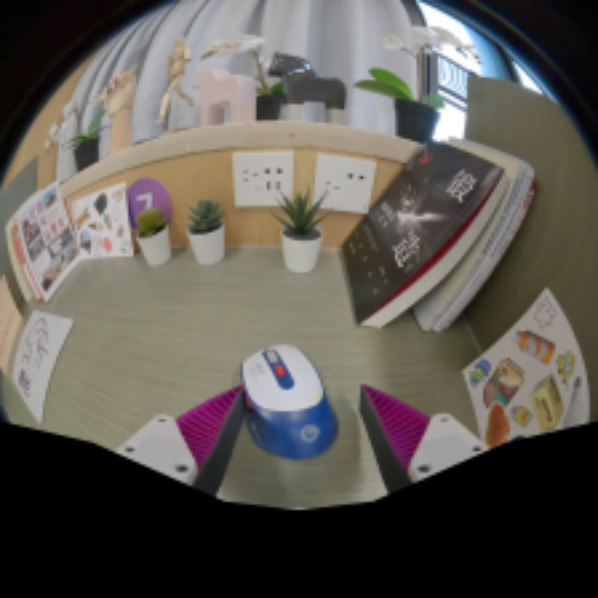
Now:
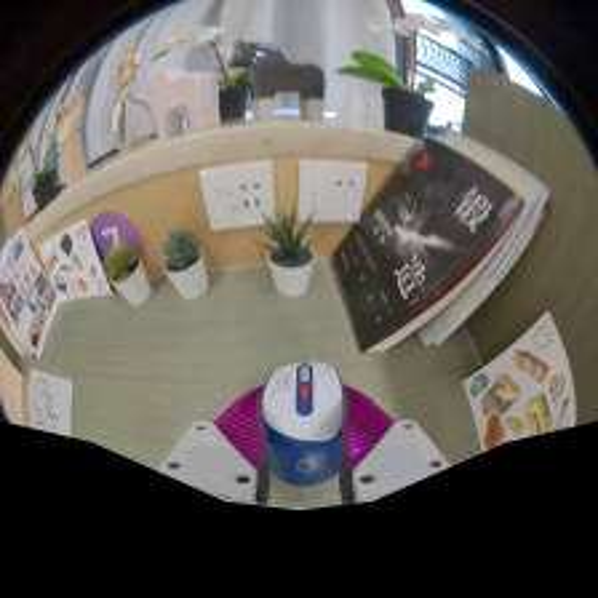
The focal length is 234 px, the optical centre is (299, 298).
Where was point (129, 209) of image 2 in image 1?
[167, 179]
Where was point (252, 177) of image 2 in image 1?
[276, 163]
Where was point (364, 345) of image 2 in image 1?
[360, 318]
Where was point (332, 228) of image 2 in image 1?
[343, 218]
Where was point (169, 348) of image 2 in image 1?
[176, 299]
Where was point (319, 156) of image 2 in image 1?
[334, 151]
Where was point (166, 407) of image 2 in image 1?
[157, 346]
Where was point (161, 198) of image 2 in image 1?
[196, 173]
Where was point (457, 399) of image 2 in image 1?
[456, 387]
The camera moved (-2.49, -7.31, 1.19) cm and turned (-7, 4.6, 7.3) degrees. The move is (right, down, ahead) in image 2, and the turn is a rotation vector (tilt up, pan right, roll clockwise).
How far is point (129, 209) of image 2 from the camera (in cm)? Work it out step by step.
Match in image 1: (167, 179)
Lens distortion: too large to triangulate
Estimated depth ≈ 24.4 cm
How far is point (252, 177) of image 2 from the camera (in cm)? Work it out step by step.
Match in image 1: (276, 163)
Lens distortion: too large to triangulate
Estimated depth ≈ 24.9 cm
